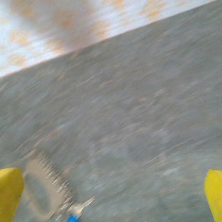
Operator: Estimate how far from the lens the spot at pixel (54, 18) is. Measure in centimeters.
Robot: 45.3 cm
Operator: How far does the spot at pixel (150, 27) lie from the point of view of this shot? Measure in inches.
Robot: 18.2 in
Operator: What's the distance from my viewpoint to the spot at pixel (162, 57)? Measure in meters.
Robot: 0.405 m
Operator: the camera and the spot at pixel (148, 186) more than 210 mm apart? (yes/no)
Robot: yes
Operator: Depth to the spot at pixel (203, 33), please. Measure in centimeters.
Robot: 39.2 cm
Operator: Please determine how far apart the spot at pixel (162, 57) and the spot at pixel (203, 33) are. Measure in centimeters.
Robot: 10.2 cm
